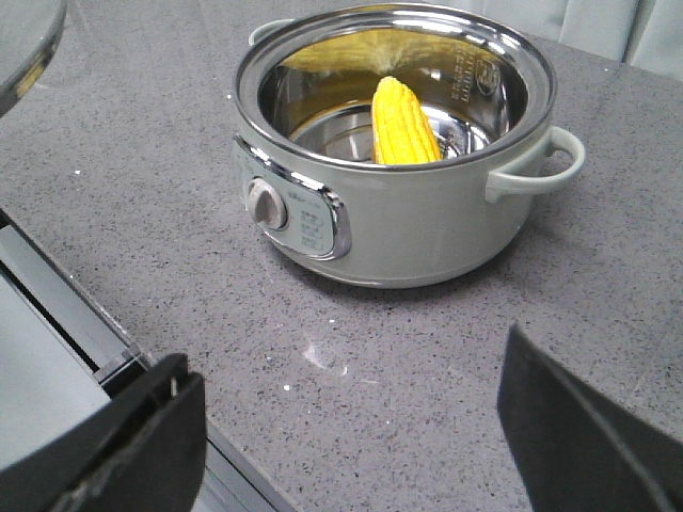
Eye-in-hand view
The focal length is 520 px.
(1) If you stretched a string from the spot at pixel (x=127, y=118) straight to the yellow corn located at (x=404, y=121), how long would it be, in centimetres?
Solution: 35.4 cm
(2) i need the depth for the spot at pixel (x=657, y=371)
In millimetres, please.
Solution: 367 mm
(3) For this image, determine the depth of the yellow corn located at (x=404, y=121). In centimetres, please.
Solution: 42.6 cm
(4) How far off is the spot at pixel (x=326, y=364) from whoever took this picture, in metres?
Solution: 0.380 m
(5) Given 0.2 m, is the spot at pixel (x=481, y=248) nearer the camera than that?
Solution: No
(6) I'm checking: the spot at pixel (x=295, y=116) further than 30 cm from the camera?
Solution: Yes
